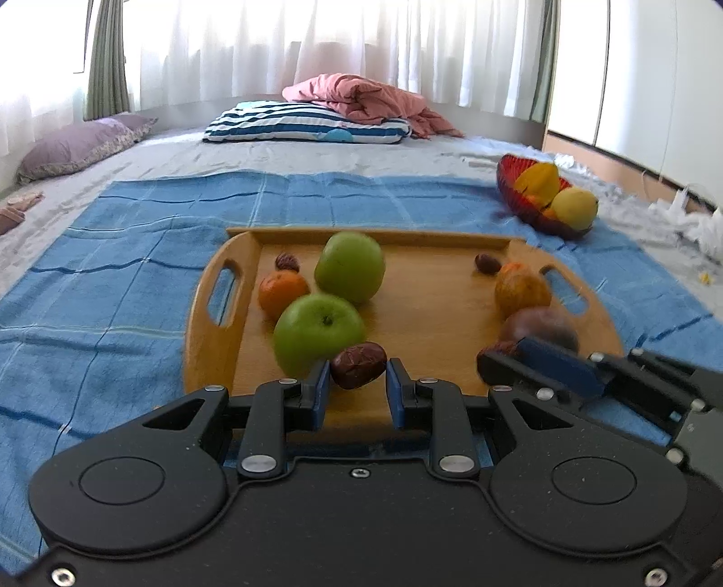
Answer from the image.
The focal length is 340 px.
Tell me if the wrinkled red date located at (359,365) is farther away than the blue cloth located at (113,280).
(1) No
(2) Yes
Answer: (1) No
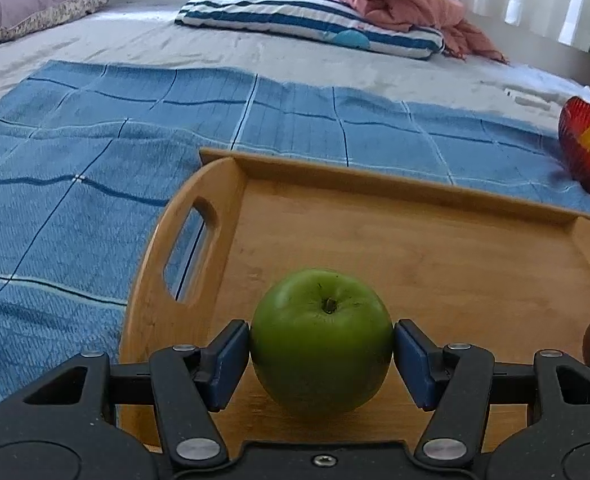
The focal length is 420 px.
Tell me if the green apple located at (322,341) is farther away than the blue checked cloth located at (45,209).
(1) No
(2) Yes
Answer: (1) No
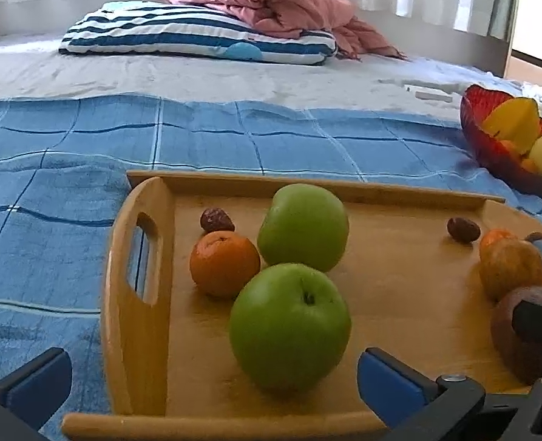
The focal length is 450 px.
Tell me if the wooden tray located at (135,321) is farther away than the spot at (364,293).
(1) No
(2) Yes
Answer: (1) No
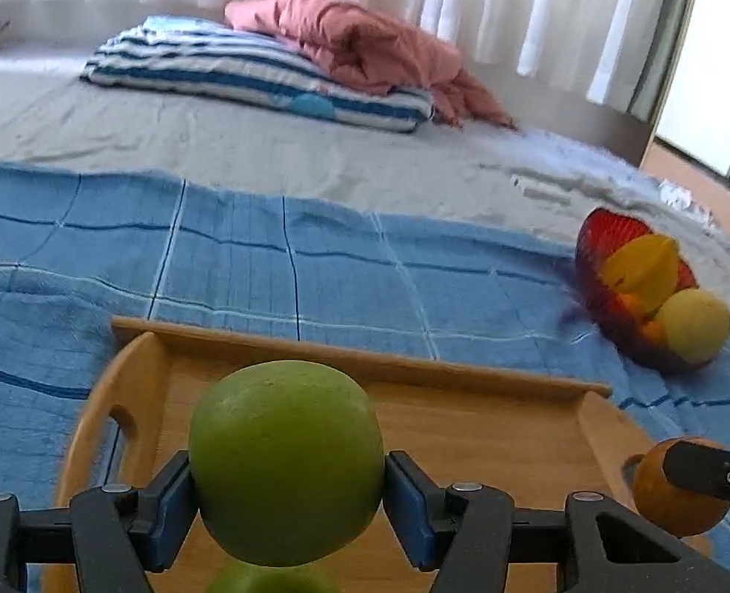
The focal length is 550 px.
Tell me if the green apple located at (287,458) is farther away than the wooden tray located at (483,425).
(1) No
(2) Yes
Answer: (1) No
